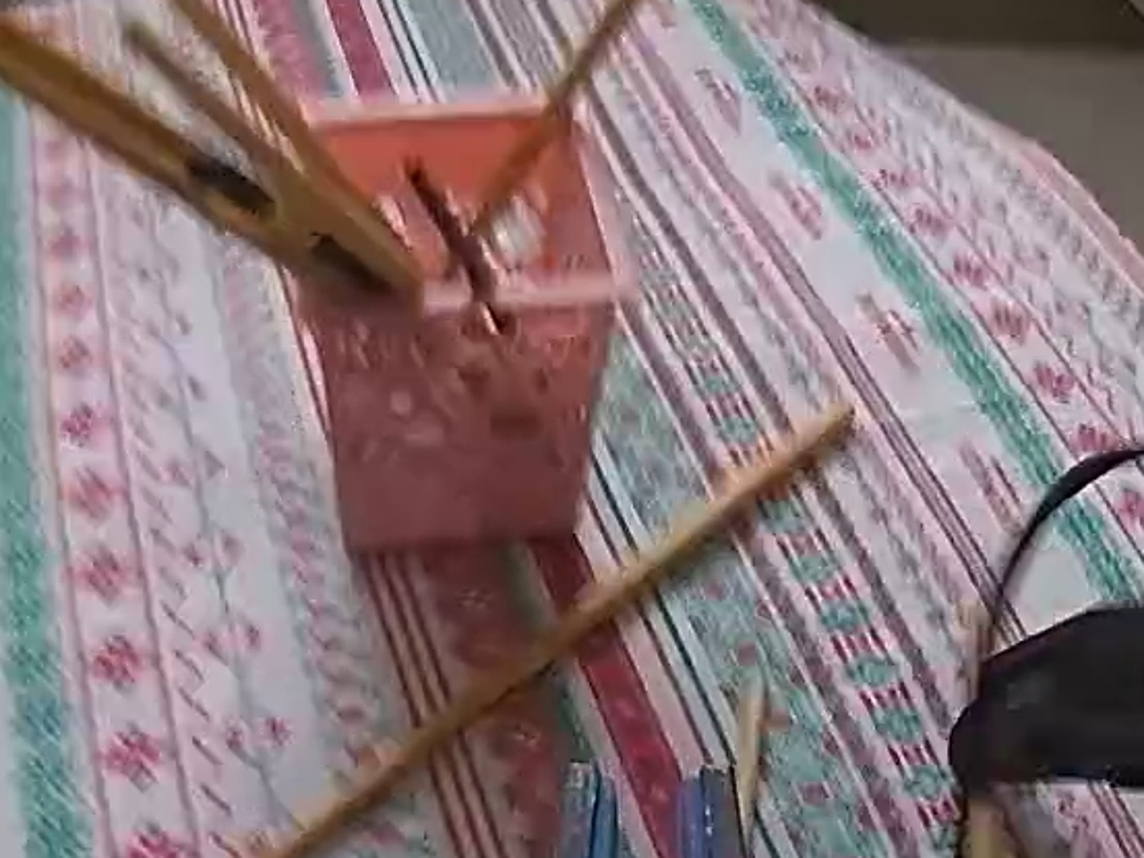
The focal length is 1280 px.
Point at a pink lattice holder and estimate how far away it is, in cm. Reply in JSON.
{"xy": [454, 418], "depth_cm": 30.3}
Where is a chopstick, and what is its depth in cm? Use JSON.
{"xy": [811, 445], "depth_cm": 38.5}
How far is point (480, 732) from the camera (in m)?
0.315
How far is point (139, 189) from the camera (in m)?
0.419
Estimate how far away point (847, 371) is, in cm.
41.1
